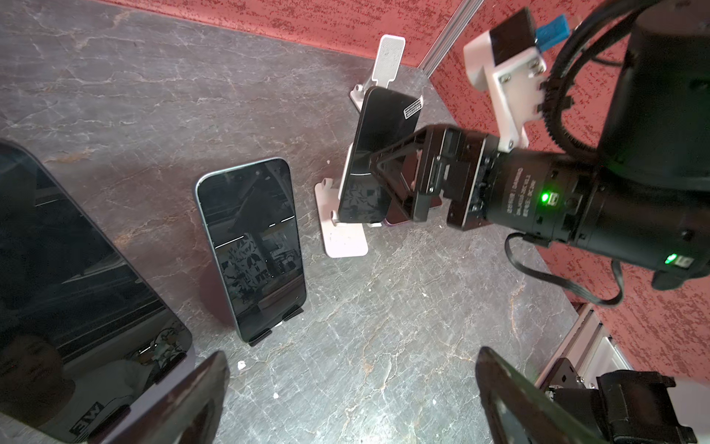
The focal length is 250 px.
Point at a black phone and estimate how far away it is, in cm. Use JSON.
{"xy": [245, 196], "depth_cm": 18.1}
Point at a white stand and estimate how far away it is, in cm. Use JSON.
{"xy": [344, 236], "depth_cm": 35.2}
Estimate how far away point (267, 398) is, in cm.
23.8
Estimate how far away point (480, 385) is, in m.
0.094
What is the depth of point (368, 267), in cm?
35.5
